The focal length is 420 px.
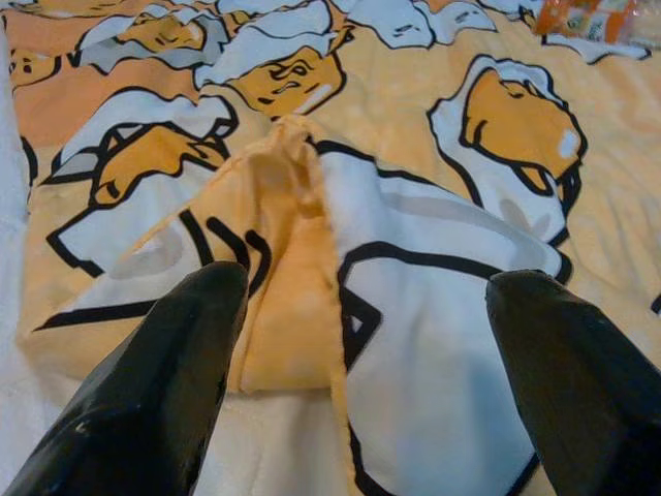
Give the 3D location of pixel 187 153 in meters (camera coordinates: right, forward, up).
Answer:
(-0.101, 0.293, 0.067)

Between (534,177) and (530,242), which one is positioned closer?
(530,242)

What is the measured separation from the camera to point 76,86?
0.382 metres

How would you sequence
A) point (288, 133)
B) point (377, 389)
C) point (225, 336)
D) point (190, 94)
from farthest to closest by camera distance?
1. point (190, 94)
2. point (288, 133)
3. point (377, 389)
4. point (225, 336)

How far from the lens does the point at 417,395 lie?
150mm

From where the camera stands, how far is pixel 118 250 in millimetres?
229

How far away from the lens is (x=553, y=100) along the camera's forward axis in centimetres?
37.3

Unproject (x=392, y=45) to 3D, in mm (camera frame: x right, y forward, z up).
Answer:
(65, 454, 220)

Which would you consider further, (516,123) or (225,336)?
(516,123)

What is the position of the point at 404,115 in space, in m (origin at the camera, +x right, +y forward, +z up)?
(0.059, 0.346, 0.110)

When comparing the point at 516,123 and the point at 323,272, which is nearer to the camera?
the point at 323,272

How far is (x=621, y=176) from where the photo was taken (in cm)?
30.7

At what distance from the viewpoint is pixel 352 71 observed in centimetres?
40.9

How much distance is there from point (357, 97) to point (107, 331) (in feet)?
0.917

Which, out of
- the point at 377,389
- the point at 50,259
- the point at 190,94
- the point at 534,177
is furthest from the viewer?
the point at 190,94

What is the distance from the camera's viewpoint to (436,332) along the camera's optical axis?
0.507 feet

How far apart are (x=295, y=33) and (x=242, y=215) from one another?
14.88 inches

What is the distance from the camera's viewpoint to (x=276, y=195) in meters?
0.192

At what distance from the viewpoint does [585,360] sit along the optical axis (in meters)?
0.066

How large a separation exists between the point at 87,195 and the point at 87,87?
171 mm

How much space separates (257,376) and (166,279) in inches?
2.35

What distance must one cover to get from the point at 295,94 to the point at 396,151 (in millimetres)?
123

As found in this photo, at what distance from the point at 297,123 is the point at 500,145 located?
0.618 ft
